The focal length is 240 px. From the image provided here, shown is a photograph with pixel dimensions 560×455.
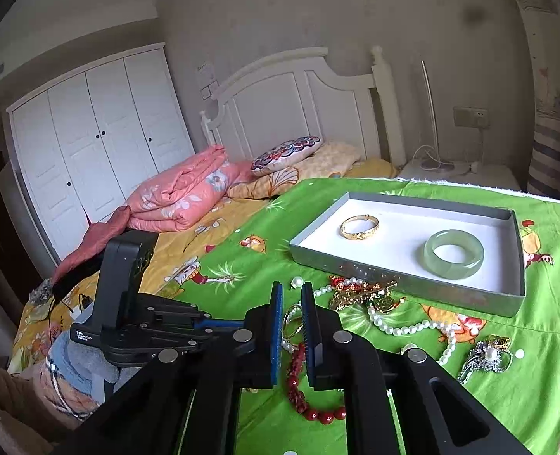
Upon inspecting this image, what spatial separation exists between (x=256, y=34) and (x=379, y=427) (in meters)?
1.689

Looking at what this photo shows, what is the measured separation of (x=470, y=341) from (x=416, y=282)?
84mm

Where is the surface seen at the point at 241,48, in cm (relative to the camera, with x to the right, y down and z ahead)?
(-27.3, -120.6, 126.8)

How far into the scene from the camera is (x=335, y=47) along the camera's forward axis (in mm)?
923

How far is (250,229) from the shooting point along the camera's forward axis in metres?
0.464

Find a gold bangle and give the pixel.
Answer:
(359,227)

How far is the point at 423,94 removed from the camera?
0.798 m

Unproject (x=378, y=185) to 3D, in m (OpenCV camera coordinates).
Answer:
(0.209, -0.089, 0.471)

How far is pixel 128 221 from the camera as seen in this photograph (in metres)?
1.224

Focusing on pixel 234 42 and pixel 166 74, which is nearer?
pixel 234 42

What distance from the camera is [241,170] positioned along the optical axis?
4.414ft

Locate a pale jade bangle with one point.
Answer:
(454, 255)

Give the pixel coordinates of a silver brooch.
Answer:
[487, 357]

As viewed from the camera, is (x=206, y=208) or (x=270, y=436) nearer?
(x=270, y=436)

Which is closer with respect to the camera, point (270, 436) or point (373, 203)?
point (270, 436)

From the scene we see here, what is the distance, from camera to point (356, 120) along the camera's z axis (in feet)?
3.484

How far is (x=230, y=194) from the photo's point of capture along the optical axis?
4.063ft

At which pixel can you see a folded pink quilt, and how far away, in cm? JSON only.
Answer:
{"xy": [181, 196], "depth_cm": 106.5}

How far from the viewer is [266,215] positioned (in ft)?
1.615

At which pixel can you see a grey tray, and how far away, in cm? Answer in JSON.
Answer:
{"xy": [406, 282], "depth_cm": 21.3}

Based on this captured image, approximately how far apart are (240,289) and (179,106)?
2418 mm

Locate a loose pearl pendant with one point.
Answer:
(298, 282)

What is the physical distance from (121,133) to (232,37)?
4.263 feet
